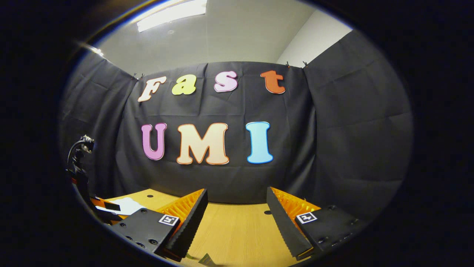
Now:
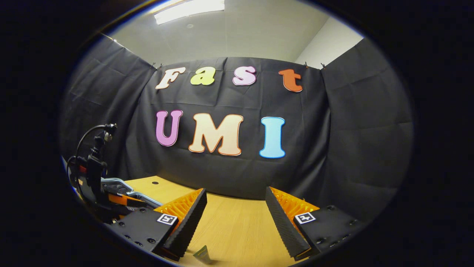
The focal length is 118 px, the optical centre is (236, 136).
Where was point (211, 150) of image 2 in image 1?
[199, 160]
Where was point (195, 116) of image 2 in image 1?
[180, 128]
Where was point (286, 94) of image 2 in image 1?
[269, 97]
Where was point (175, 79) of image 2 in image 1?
[157, 89]
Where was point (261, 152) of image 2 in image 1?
[249, 159]
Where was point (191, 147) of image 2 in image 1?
[179, 160]
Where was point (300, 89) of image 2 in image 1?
[283, 90]
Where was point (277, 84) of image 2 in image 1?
[260, 87]
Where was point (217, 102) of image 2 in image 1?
[200, 111]
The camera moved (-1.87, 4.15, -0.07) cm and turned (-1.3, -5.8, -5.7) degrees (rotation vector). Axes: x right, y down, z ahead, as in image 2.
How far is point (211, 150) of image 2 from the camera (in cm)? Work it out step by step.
Same point in image 1: (199, 160)
Lens distortion: small
With the camera's turn undone = (199, 160) rotated by (1.3, 5.8, 5.7) degrees = (210, 154)
Parallax in y = 154 − 150 = 4 px, too small to triangulate
Estimated depth ≈ 79.0 cm
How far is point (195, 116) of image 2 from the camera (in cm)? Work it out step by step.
Same point in image 1: (180, 128)
Lens distortion: too large to triangulate
Estimated depth ≈ 83.8 cm
